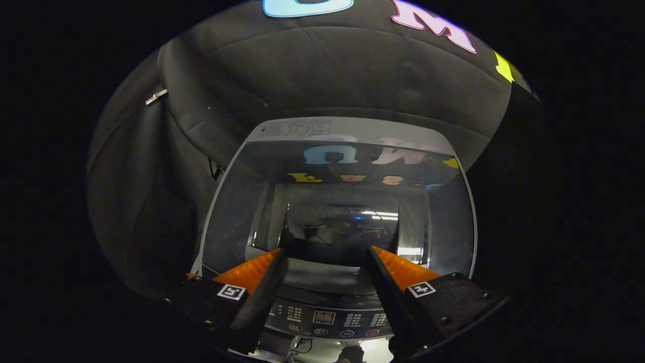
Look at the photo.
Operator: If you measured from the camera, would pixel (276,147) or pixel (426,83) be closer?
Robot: pixel (276,147)
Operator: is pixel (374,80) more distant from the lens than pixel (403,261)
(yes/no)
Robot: yes
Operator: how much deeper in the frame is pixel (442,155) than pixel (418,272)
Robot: ~106 millimetres
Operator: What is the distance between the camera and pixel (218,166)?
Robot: ~705 millimetres
